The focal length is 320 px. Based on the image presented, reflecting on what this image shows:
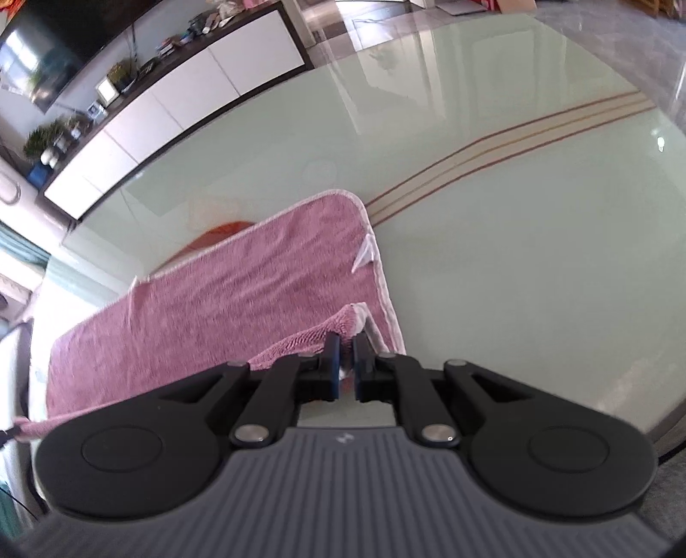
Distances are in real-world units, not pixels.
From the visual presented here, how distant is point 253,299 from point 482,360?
0.212m

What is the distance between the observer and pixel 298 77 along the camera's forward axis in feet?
1.614

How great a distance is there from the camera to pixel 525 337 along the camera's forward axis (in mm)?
209

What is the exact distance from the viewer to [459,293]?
24.2cm

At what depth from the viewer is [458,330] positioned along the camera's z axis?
0.230m

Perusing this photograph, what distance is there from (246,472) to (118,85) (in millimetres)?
2120

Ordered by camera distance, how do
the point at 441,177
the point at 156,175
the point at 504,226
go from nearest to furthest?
1. the point at 504,226
2. the point at 441,177
3. the point at 156,175

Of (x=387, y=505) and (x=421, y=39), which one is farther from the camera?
(x=421, y=39)

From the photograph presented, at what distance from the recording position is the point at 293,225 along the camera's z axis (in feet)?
1.057

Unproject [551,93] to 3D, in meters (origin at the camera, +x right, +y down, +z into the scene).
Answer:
(0.267, -0.220, 0.303)

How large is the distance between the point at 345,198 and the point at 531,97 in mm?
275

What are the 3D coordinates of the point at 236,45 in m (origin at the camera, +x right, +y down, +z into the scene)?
(-0.514, -1.034, 1.186)

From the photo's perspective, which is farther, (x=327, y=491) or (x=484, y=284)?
(x=484, y=284)

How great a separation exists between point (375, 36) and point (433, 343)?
1849mm

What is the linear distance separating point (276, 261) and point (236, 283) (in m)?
0.050

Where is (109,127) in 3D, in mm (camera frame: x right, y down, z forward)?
(-1295, -748, 1270)

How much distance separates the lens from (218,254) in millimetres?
341

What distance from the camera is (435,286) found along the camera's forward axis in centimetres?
25.2

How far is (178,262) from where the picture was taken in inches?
14.59

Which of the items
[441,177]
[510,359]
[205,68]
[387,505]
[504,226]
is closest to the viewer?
[387,505]

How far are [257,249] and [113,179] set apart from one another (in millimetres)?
1898

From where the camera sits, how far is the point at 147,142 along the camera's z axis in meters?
1.456
